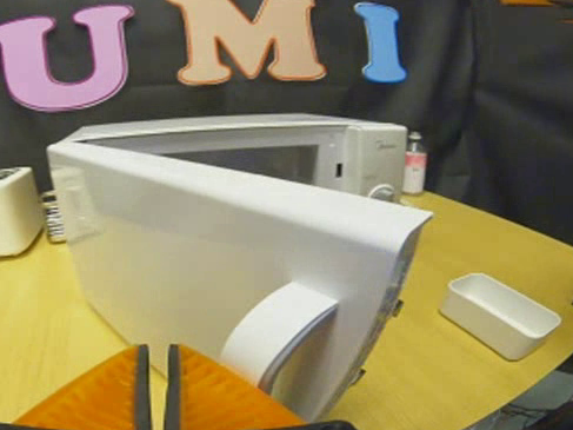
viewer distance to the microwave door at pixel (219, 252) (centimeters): 17.9
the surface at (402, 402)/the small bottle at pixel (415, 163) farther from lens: small bottle at pixel (415, 163)
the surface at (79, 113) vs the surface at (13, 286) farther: surface at (79, 113)
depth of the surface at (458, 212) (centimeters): 81.8
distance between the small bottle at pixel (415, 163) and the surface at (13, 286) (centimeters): 86.3
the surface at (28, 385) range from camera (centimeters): 24.3
